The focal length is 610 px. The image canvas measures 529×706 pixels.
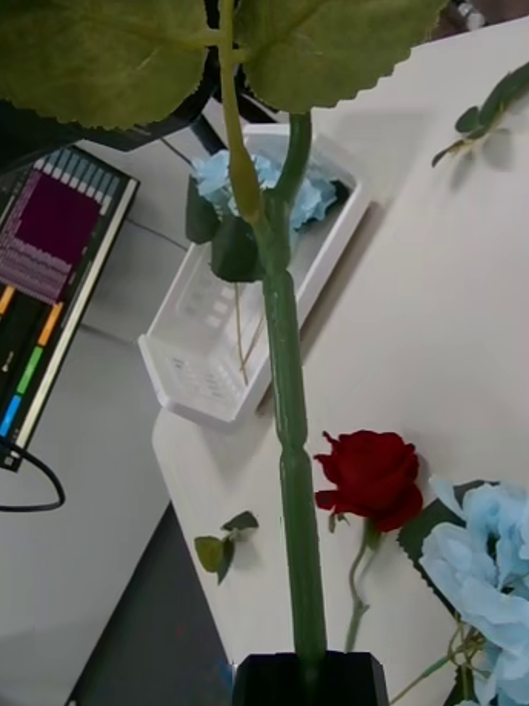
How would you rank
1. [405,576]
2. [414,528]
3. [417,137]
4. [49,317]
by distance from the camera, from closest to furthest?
[414,528], [405,576], [417,137], [49,317]

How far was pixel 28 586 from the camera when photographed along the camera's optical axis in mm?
2698

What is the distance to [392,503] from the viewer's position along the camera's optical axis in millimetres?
471

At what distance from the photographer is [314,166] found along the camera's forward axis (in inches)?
30.09

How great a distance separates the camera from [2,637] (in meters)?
2.719

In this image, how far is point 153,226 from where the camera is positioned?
244.9 centimetres

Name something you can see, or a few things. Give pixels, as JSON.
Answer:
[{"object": "green stem", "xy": [288, 409]}]

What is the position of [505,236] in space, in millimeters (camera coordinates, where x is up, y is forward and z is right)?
(100, 508, 206)

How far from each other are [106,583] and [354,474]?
2717 mm

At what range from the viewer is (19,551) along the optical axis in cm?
262.8

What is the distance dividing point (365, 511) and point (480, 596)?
6.99 inches

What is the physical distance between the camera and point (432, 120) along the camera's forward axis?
2.252ft

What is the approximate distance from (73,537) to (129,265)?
124.6cm

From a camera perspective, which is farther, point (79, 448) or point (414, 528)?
point (79, 448)

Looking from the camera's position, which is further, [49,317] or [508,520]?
[49,317]

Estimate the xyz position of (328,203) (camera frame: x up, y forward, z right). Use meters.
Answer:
(0.190, 0.773, 0.082)

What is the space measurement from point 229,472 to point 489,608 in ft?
1.725

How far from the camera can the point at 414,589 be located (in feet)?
1.457
